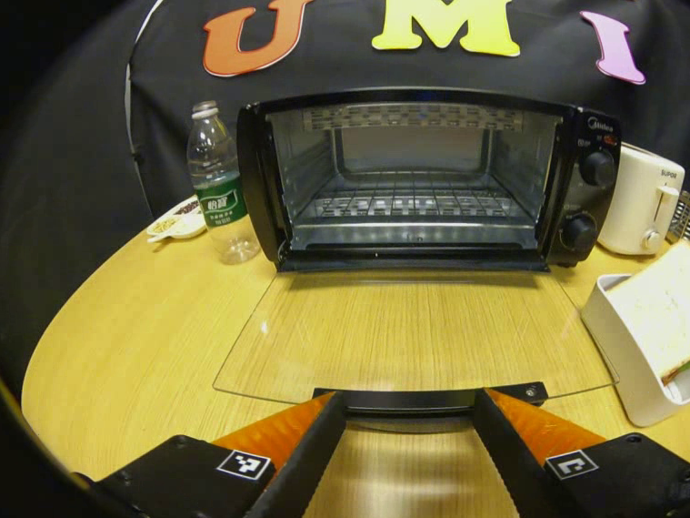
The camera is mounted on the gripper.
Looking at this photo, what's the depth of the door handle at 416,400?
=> About 14.0 cm
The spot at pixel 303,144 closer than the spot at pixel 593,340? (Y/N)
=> N
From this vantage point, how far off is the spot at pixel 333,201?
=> About 34.5 cm
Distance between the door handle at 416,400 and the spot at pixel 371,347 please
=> About 7.5 cm
